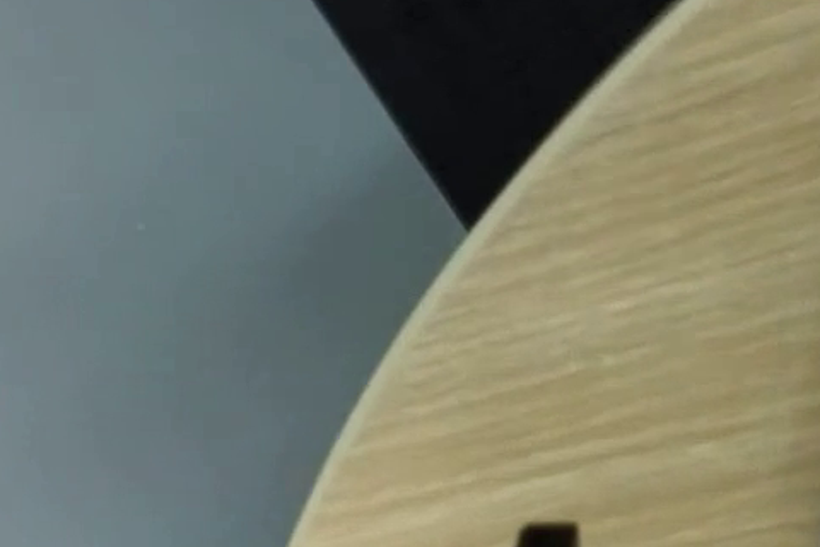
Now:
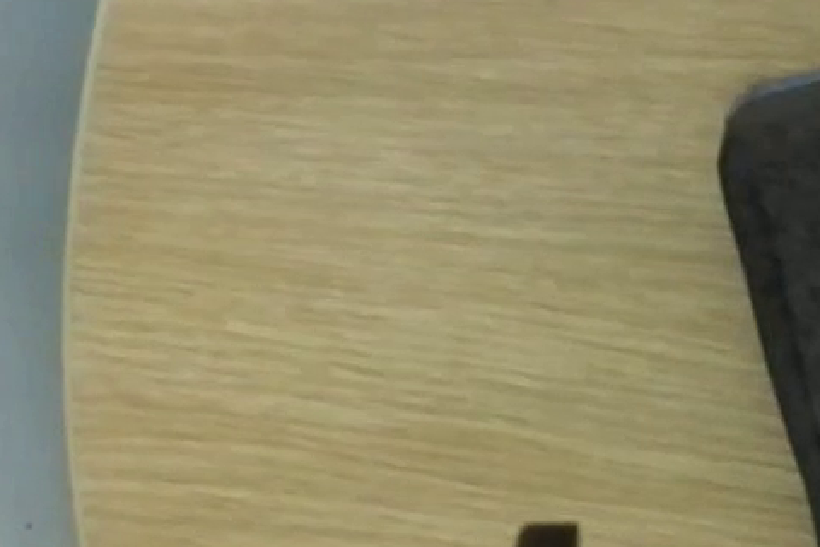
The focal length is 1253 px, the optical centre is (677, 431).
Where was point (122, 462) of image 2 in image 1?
out of view
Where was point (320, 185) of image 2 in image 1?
out of view
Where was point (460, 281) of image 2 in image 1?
out of view
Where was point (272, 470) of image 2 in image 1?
out of view
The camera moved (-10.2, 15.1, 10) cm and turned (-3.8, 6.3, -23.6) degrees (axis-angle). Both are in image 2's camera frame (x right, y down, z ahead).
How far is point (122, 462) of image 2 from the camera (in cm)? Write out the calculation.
Same point in image 1: out of view, so can't triangulate
Depth ≈ 28.5 cm
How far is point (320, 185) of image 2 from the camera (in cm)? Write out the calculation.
Same point in image 1: out of view, so can't triangulate
Depth ≈ 24.4 cm
